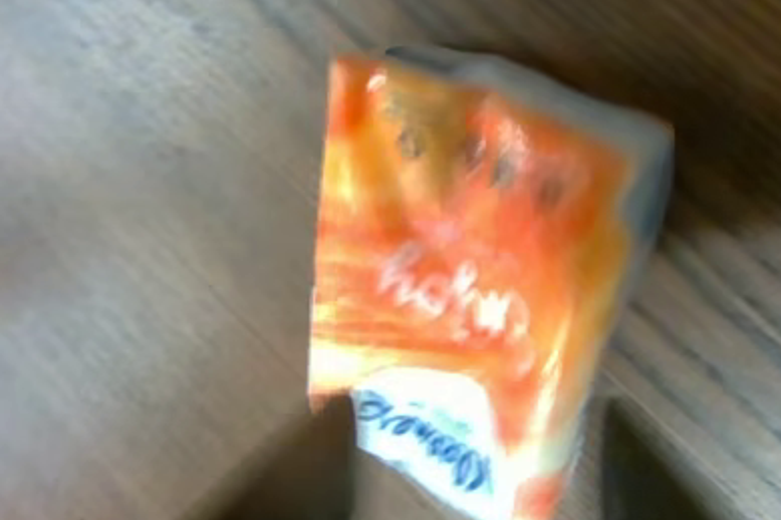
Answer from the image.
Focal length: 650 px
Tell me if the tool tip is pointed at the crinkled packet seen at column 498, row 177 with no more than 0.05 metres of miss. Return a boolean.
True
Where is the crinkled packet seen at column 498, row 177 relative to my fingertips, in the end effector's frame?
Right: 0.005 metres, then up: 0.036 metres, then forward: 0.011 metres
